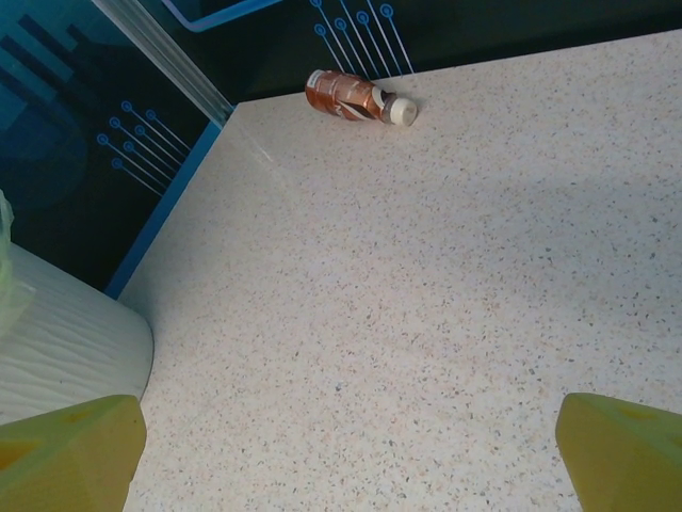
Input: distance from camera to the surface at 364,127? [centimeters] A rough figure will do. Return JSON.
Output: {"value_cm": 56}
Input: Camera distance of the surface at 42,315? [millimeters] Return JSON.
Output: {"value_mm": 426}
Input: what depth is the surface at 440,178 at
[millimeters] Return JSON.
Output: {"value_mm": 450}
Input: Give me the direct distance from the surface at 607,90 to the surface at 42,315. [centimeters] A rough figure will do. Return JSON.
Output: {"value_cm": 61}
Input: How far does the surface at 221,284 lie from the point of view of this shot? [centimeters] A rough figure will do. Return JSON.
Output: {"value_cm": 55}
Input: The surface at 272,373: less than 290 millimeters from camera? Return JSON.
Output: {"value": false}
